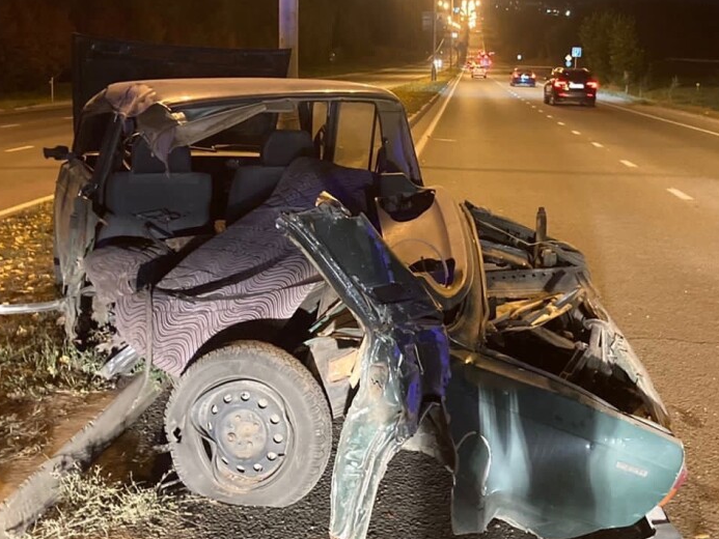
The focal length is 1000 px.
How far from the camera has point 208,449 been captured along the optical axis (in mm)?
4337

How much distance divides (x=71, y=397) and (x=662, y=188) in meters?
12.0

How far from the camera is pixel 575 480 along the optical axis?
140 inches

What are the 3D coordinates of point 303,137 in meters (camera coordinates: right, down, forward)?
(-0.33, -0.78, 5.82)

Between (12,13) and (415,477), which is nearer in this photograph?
(415,477)

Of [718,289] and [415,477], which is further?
[718,289]

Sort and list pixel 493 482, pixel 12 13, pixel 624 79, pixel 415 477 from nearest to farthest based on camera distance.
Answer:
pixel 493 482 → pixel 415 477 → pixel 12 13 → pixel 624 79

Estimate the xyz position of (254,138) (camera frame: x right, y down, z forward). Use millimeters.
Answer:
(-786, -988, 7482)

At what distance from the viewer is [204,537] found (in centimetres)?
407

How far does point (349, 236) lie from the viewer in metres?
3.72

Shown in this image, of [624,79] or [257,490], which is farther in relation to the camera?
[624,79]

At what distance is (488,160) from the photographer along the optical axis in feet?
61.0

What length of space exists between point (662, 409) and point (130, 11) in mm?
71468

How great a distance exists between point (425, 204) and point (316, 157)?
0.88 metres

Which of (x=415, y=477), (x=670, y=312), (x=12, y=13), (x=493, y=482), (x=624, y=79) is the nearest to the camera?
(x=493, y=482)

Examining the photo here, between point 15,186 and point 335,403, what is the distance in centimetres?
1173

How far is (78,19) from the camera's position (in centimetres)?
6525

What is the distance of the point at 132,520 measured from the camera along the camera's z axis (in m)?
4.17

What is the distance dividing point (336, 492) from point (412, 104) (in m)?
30.1

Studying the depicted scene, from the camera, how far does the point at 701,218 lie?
12.4 m

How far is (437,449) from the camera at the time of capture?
380 centimetres

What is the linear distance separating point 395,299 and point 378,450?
0.54 m

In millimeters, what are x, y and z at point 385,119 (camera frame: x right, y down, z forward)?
(161, -929, 6128)
